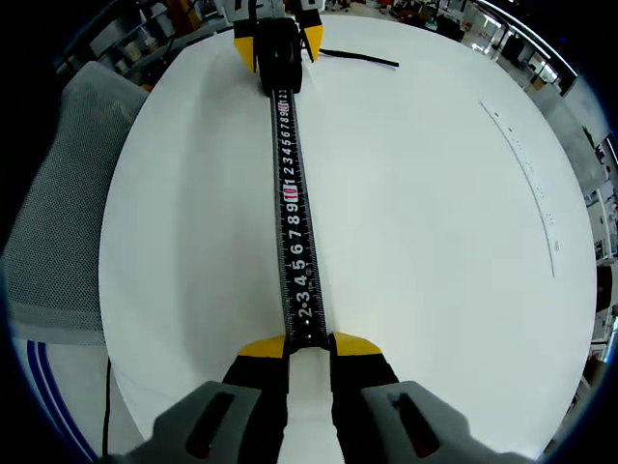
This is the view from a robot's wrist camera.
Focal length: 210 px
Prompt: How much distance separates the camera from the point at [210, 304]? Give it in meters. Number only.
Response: 0.132

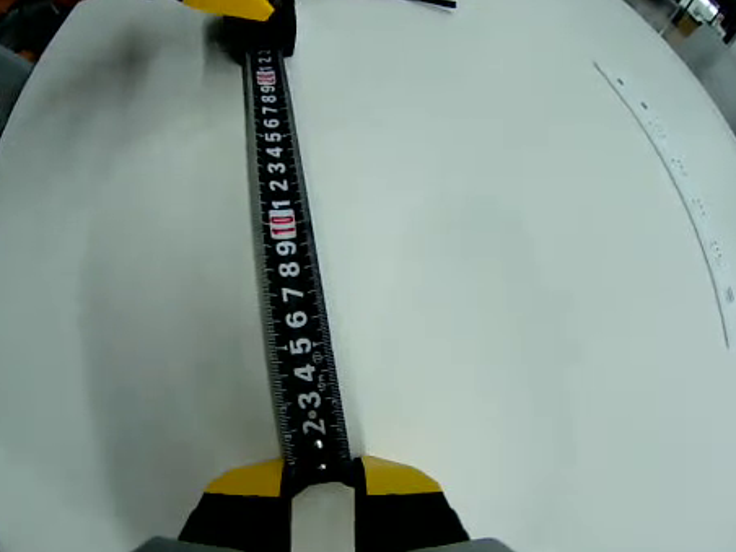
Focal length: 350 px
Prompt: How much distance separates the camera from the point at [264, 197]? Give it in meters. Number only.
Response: 0.137

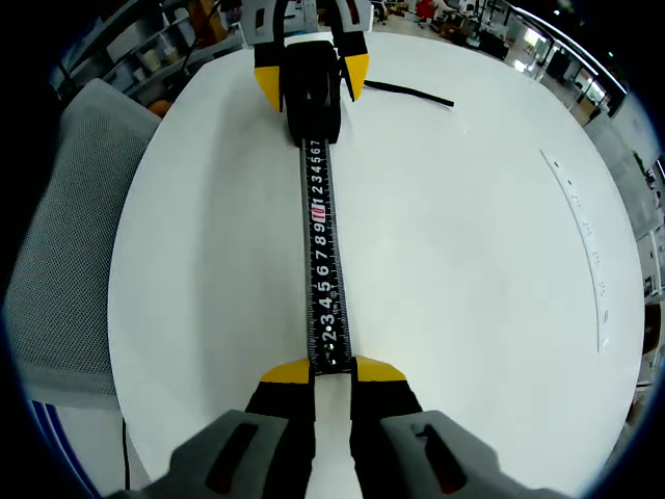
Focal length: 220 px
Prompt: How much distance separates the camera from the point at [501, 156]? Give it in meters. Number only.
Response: 0.173

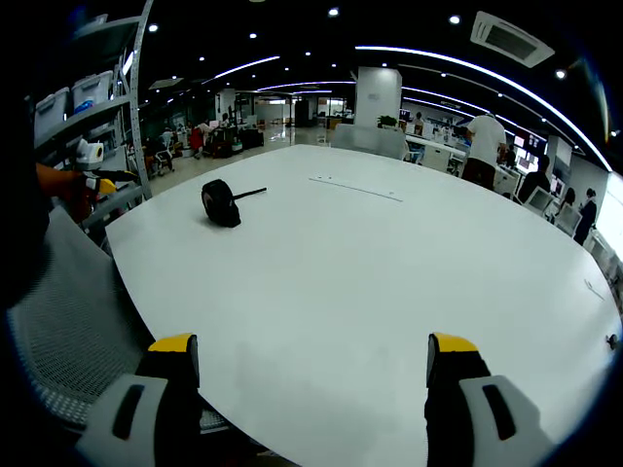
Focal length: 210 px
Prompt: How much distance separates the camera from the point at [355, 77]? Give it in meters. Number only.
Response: 4.434

